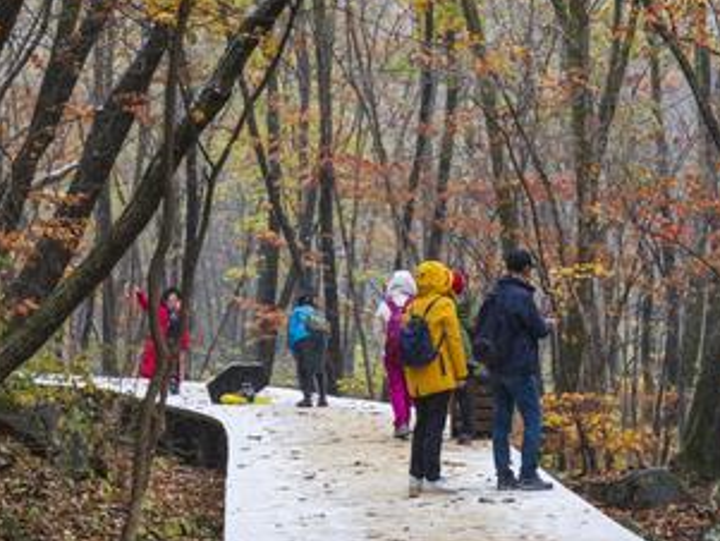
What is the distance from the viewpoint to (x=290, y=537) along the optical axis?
31.9 ft

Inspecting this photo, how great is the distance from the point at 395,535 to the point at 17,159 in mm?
5118

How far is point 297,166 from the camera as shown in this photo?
27565mm

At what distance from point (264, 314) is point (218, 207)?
23436 millimetres

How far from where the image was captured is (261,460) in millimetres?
13531

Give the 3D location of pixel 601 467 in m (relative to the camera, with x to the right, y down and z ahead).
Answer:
(3.41, 2.79, 20.24)

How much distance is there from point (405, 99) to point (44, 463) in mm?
21057

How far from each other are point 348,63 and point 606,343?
7717 mm

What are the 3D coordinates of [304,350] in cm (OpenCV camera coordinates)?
(-69, 101, 1824)

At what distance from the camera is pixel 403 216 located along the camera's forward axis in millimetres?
26384

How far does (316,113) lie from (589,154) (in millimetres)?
9612

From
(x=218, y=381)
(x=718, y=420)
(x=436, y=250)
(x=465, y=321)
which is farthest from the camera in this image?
(x=436, y=250)

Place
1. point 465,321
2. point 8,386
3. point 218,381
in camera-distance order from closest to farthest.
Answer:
1. point 8,386
2. point 465,321
3. point 218,381

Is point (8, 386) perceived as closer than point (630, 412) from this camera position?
Yes

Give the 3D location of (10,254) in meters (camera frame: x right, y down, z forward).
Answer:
(-3.46, -0.16, 14.38)

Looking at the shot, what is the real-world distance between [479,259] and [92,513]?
49.1 ft

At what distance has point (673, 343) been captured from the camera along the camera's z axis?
24.6 meters

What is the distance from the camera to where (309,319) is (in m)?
17.4

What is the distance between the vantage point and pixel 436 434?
11620mm

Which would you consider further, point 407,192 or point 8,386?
point 407,192

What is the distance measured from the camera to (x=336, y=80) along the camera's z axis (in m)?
31.7

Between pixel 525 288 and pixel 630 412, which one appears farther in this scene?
pixel 630 412

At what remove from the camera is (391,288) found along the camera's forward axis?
14056mm
